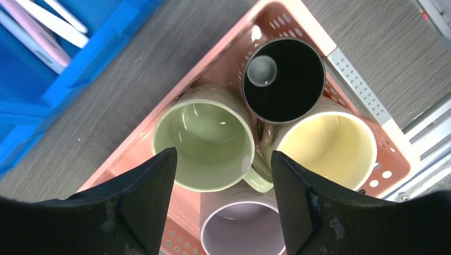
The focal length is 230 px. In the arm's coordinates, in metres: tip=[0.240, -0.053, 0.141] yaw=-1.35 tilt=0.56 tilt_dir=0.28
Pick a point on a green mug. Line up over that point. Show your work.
Green mug: pixel (202, 127)
Going straight down, the gripper lands at: (228, 109)
Gap right in the image ~ -0.031 m
Gap up in the image ~ -0.023 m
Image right, in the arm's axes = (cos(yaw), sin(yaw)) = (cos(-1.35), sin(-1.35)) = (0.219, -0.976)
Image up, in the arm's axes = (-sin(yaw), cos(yaw)) = (0.976, 0.219)
Move = gap right * image right + gap up * image up = -0.031 * (0.219, -0.976) + (-0.023) * (0.976, 0.219) = (-0.029, 0.025) m
New position = tip + move = (0.240, -0.053) + (-0.029, 0.025) = (0.211, -0.028) m
Length of the move = sqrt((-0.029)**2 + 0.025**2) = 0.038 m
Lined up before moving (within 0.02 m)? 0.038 >= 0.02, so no
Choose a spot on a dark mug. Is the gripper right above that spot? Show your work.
Dark mug: pixel (284, 76)
Going straight down, the gripper lands at: (228, 109)
Gap right in the image ~ 0.059 m
Gap up in the image ~ 0.039 m
Image right, in the arm's axes = (cos(yaw), sin(yaw)) = (cos(-1.35), sin(-1.35)) = (0.219, -0.976)
Image up, in the arm's axes = (-sin(yaw), cos(yaw)) = (0.976, 0.219)
Move = gap right * image right + gap up * image up = 0.059 * (0.219, -0.976) + 0.039 * (0.976, 0.219) = (0.051, -0.049) m
New position = tip + move = (0.240, -0.053) + (0.051, -0.049) = (0.291, -0.102) m
Length of the move = sqrt(0.051**2 + (-0.049)**2) = 0.071 m
Lined up (within 0.02 m)? 0.071 >= 0.02, so no
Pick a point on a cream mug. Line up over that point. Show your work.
Cream mug: pixel (327, 141)
Going straight down, the gripper lands at: (228, 109)
Gap right in the image ~ 0.122 m
Gap up in the image ~ -0.040 m
Image right, in the arm's axes = (cos(yaw), sin(yaw)) = (cos(-1.35), sin(-1.35)) = (0.219, -0.976)
Image up, in the arm's axes = (-sin(yaw), cos(yaw)) = (0.976, 0.219)
Move = gap right * image right + gap up * image up = 0.122 * (0.219, -0.976) + (-0.040) * (0.976, 0.219) = (-0.012, -0.128) m
New position = tip + move = (0.240, -0.053) + (-0.012, -0.128) = (0.228, -0.181) m
Length of the move = sqrt((-0.012)**2 + (-0.128)**2) = 0.129 m
Lined up before moving (within 0.02 m)? 0.129 >= 0.02, so no
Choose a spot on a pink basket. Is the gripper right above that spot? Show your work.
Pink basket: pixel (277, 18)
Going straight down, the gripper lands at: (228, 109)
Gap right in the image ~ 0.044 m
Gap up in the image ~ 0.091 m
Image right, in the arm's axes = (cos(yaw), sin(yaw)) = (cos(-1.35), sin(-1.35)) = (0.219, -0.976)
Image up, in the arm's axes = (-sin(yaw), cos(yaw)) = (0.976, 0.219)
Move = gap right * image right + gap up * image up = 0.044 * (0.219, -0.976) + 0.091 * (0.976, 0.219) = (0.098, -0.023) m
New position = tip + move = (0.240, -0.053) + (0.098, -0.023) = (0.338, -0.076) m
Length of the move = sqrt(0.098**2 + (-0.023)**2) = 0.101 m
Lined up (within 0.02 m)? 0.101 >= 0.02, so no
